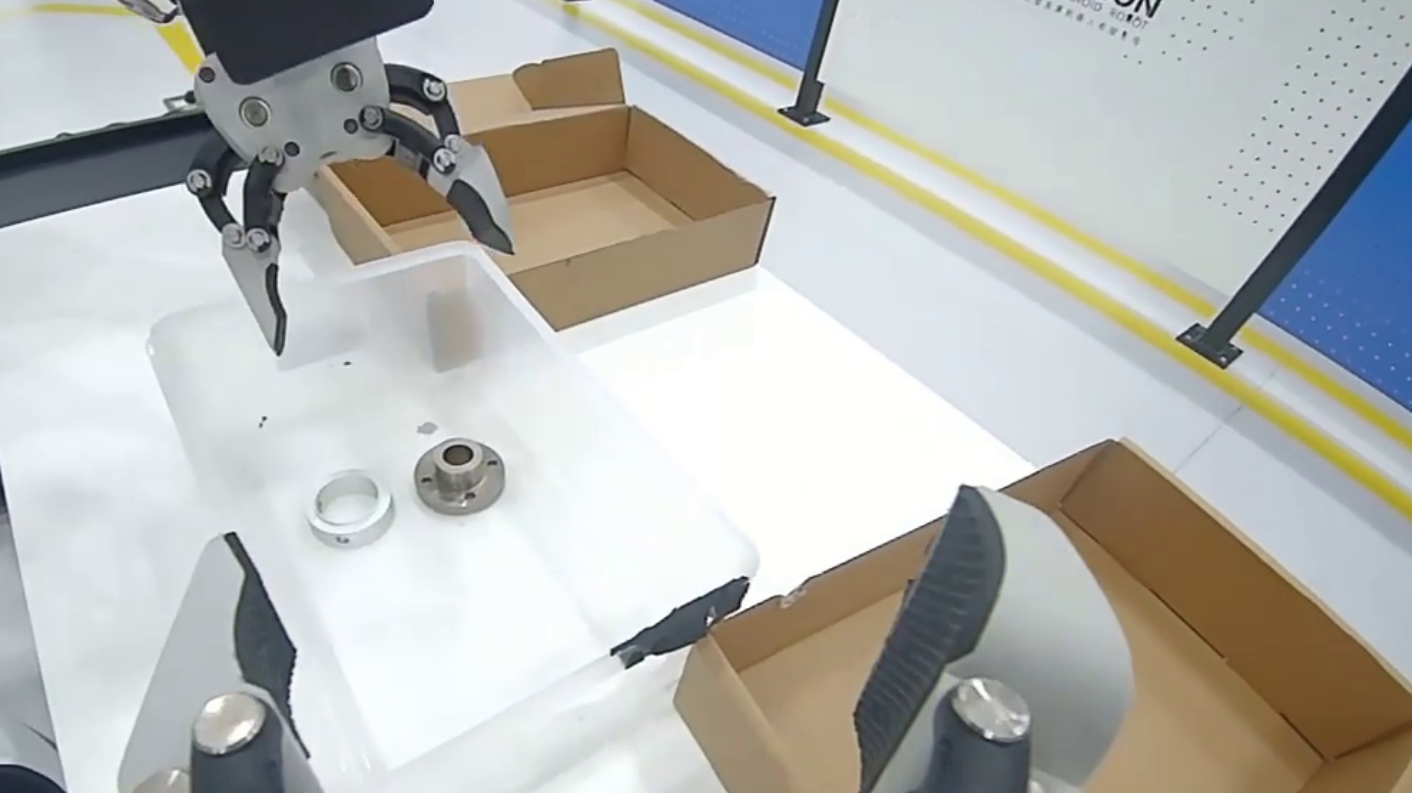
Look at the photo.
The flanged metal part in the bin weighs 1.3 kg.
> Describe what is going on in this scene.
Two robot grippers are positioned over a white work surface, one at the top left and one along the bottom edge. A translucent white bin holding two round metal parts sits between them, with open, empty cardboard boxes nearby. Yellow lines and panels on dark posts can be seen in the background.
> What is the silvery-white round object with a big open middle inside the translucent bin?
It is a metal ring, which looks like a collar.
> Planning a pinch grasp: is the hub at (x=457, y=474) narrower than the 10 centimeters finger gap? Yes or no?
yes
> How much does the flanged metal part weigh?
The flanged metal part weighs 1.3 kg.
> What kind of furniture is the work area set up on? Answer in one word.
Table
